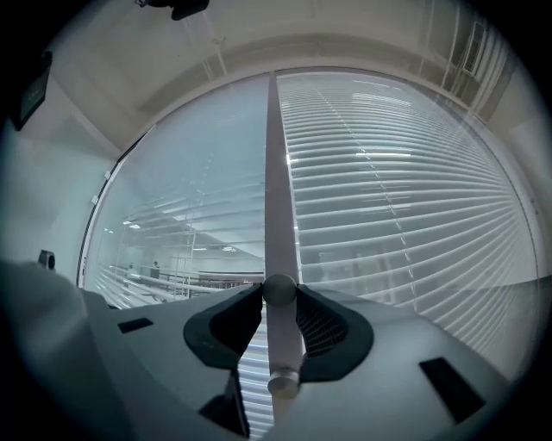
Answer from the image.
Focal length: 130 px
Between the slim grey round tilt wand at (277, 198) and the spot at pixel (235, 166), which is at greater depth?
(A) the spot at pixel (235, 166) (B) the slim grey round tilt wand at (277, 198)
(A) the spot at pixel (235, 166)
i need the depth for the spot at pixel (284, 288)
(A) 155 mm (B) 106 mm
(B) 106 mm
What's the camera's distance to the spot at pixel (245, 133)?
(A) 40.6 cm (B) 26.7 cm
(B) 26.7 cm
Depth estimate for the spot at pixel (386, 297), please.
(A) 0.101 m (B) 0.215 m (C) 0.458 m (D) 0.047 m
(A) 0.101 m
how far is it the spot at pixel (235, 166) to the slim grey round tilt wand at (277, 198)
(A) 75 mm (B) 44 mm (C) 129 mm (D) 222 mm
(C) 129 mm
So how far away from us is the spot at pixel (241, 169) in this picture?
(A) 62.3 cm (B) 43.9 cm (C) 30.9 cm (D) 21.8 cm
(D) 21.8 cm
